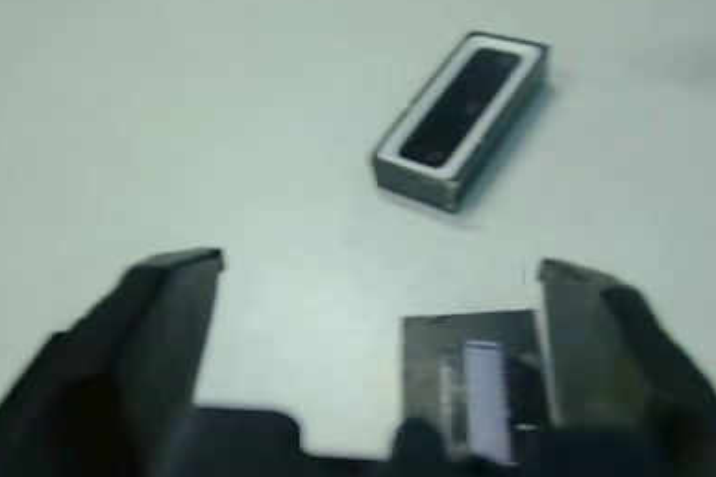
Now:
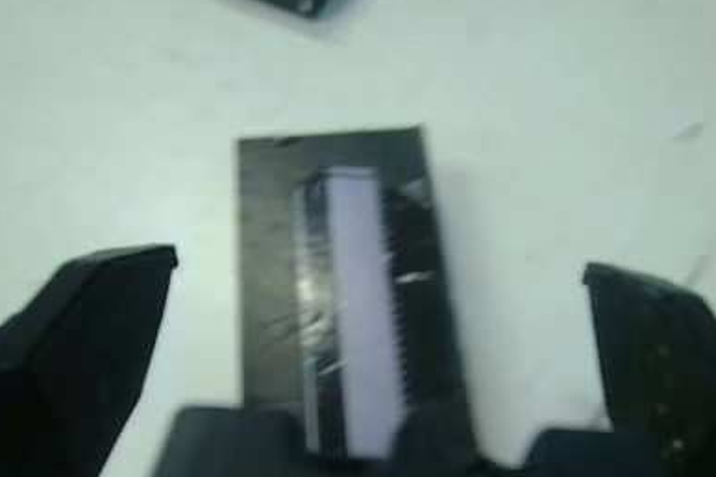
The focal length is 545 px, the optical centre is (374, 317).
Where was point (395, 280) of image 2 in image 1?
[513, 427]
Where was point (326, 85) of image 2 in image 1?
[465, 263]
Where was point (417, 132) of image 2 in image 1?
[534, 312]
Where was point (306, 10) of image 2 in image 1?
[451, 208]
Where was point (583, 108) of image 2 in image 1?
[673, 281]
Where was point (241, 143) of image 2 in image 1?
[404, 320]
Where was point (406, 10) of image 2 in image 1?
[526, 203]
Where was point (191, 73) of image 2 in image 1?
[367, 254]
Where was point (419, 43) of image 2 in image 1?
[536, 229]
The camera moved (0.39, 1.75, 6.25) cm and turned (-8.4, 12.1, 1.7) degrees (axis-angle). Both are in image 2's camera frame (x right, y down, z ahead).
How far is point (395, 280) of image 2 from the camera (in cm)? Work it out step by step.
Match in image 1: (513, 427)
Lens distortion: small
Corrected for the turn = (513, 427) rotated by (8.4, -12.1, -1.7) degrees = (395, 341)
Parallax in y = 341 − 280 = 61 px
Pixels from centre = 341 − 317 = 24 px
Depth = (focal length × move down − pixels from centre × move ahead) ÷ parallax = (545 × 1.75 − 24 × 6.25) ÷ 61 = (953.75 − 150) ÷ 61 = 803.75 ÷ 61 = 13.2 cm
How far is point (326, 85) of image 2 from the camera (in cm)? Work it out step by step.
Match in image 1: (465, 263)
Lens distortion: small
Corrected for the turn = (465, 263) rotated by (8.4, -12.1, -1.7) degrees = (347, 180)
Parallax in y = 180 − 85 = 95 px
Pixels from centre = 180 − 317 = -137 px
Depth = (focal length × move down − pixels from centre × move ahead) ÷ parallax = (545 × 1.75 − (-137) × 6.25) ÷ 95 = (953.75 − (-856.25)) ÷ 95 = 1810 ÷ 95 = 19.1 cm
